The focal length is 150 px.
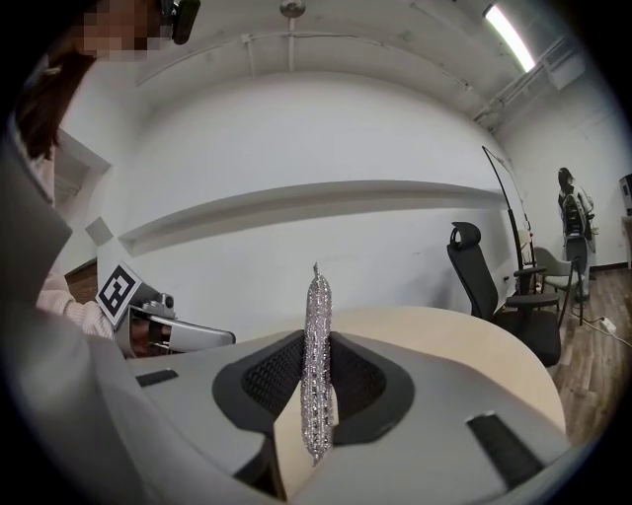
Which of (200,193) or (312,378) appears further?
(200,193)

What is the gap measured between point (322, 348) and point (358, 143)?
3.885ft

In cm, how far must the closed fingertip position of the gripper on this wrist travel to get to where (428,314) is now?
62.6

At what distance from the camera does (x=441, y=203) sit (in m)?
1.07

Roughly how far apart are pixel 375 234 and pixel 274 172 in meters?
0.75

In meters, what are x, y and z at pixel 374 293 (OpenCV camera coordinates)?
(0.375, 0.259, 0.906)

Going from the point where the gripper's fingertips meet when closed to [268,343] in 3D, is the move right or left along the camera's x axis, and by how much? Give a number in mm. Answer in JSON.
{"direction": "left", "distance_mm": 24}

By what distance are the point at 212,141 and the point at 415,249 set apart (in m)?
1.65

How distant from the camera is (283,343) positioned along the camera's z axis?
0.09 metres

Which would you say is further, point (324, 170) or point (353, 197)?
point (353, 197)

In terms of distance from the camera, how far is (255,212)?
880mm

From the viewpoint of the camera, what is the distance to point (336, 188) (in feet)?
2.92

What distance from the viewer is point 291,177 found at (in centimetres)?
78.9

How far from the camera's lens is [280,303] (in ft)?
2.71

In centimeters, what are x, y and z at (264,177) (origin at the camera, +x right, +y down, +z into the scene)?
(-29.8, -43.6, 77.2)

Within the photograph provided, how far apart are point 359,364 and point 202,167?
1185 millimetres

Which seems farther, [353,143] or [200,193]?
[353,143]

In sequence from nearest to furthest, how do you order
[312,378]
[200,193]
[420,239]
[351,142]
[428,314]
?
[312,378], [428,314], [200,193], [351,142], [420,239]

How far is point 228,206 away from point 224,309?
622mm

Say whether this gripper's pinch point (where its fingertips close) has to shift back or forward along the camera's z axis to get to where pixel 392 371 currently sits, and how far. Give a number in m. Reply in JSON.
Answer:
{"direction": "back", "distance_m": 0.057}

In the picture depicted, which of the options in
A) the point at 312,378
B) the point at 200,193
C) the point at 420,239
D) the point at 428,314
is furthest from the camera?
the point at 420,239

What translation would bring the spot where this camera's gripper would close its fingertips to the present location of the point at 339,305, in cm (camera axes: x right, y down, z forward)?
(14.5, 26.2, 76.0)

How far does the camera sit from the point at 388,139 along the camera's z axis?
923 millimetres

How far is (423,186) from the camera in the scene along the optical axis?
0.97m

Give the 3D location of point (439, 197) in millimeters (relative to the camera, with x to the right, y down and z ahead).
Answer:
(1114, -501, 1073)

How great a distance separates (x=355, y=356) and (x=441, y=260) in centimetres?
136.3

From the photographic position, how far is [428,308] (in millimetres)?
548
